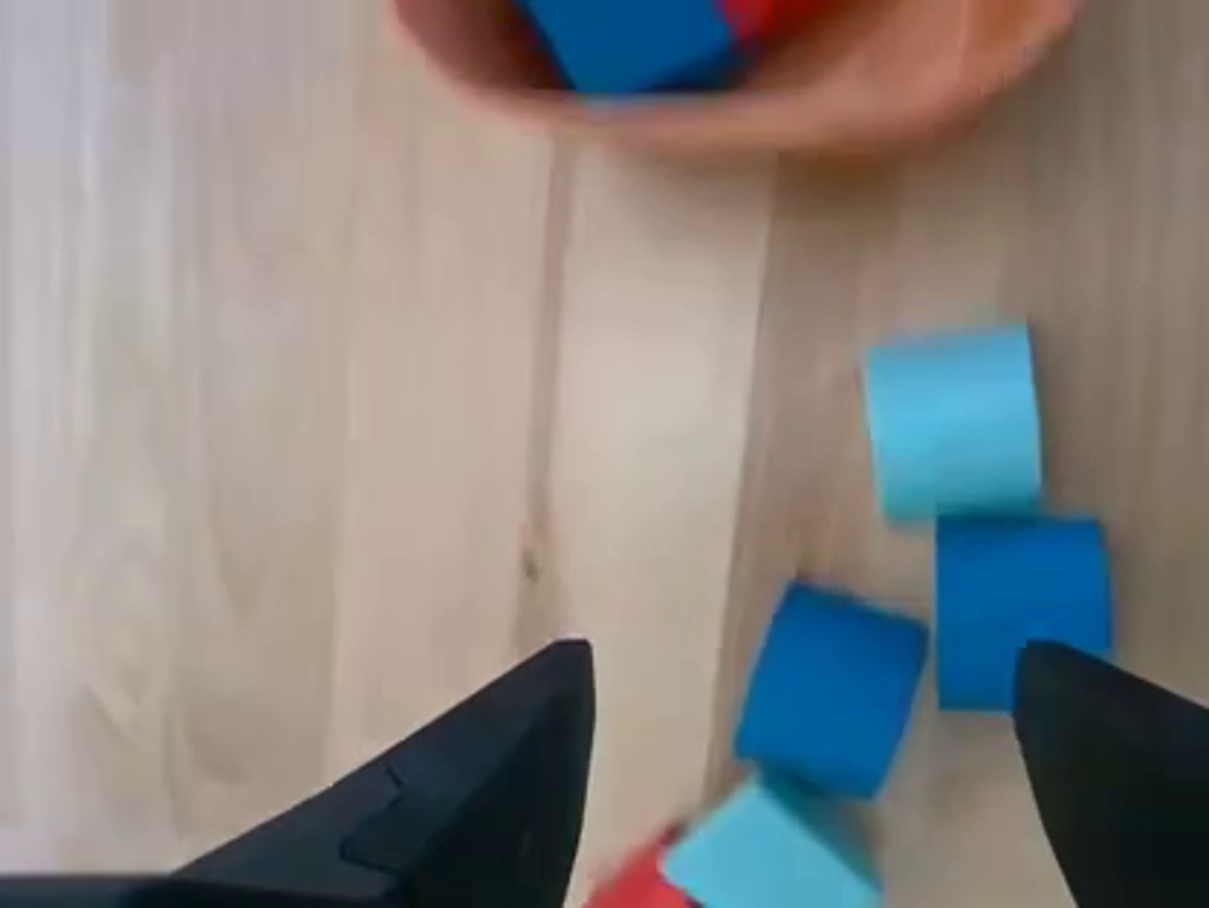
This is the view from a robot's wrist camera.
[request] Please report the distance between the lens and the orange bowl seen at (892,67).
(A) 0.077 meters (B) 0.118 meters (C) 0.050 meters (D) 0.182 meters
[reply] (D)
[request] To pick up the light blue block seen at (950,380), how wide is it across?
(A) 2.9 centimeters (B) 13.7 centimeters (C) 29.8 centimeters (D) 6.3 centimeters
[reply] (A)
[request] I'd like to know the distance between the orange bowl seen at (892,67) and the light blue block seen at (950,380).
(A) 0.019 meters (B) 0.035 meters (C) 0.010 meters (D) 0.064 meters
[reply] (D)
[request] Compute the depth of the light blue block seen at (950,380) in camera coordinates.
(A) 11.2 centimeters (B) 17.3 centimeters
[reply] (B)
